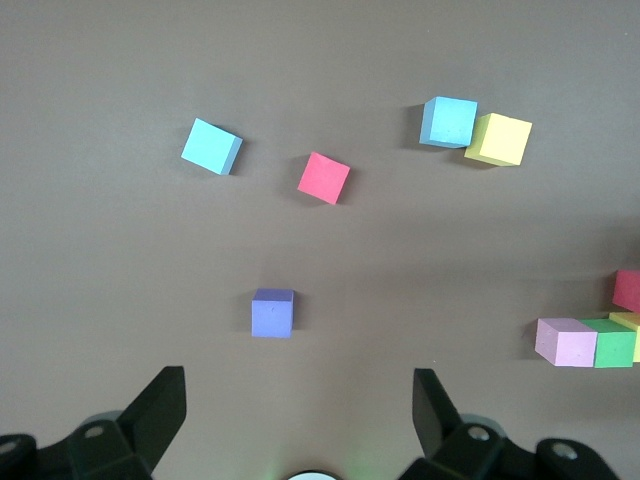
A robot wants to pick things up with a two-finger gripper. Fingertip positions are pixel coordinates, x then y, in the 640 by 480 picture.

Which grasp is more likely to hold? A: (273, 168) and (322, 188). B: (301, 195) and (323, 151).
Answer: B

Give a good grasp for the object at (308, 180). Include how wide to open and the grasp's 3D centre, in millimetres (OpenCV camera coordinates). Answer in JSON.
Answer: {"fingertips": [[299, 167], [347, 188]], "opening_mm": 79, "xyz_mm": [0, -99, 586]}

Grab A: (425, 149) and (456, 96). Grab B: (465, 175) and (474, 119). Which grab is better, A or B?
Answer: A

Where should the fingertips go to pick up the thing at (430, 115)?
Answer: [[437, 153], [449, 94]]

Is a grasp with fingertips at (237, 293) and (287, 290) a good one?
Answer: No

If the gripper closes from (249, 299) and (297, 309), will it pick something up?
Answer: Yes

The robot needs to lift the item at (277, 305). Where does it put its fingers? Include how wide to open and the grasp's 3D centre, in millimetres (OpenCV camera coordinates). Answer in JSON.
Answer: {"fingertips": [[249, 311], [298, 312]], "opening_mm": 78, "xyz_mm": [-79, 109, 624]}

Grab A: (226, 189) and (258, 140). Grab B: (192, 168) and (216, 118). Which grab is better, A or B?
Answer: B

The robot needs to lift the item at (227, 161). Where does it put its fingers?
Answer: [[209, 175], [230, 125]]

